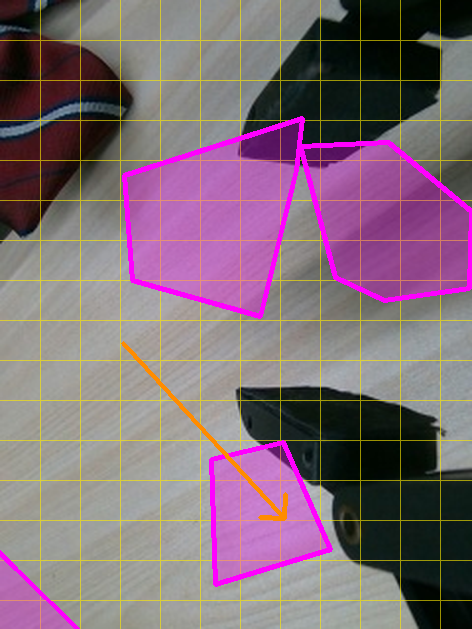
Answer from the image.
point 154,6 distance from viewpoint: 140 millimetres
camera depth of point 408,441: 68 millimetres
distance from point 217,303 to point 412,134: 78 millimetres
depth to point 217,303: 147 millimetres
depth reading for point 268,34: 130 millimetres
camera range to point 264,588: 155 millimetres
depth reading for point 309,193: 132 millimetres
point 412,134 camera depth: 121 millimetres
